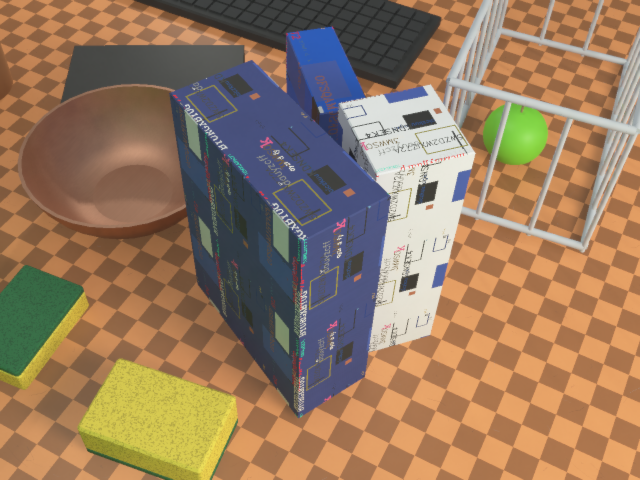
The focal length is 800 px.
- Tell me the distance from the viewpoint to the bowl at column 107, row 163. Give it in centimetres.
- 75.4 cm
- How far do you reckon the box at column 280, row 231 is from the sponge at column 159, row 423 (centimetres)?
- 18.5 cm
- Which is at less depth: pixel column 137, row 64 or the box at column 280, row 231?
- the box at column 280, row 231
- Find the depth of pixel column 468, row 197. Give it in centimetres.
- 74.8 cm
- For this image, is pixel column 541, row 44 less than 72 cm away from the camera?
- no
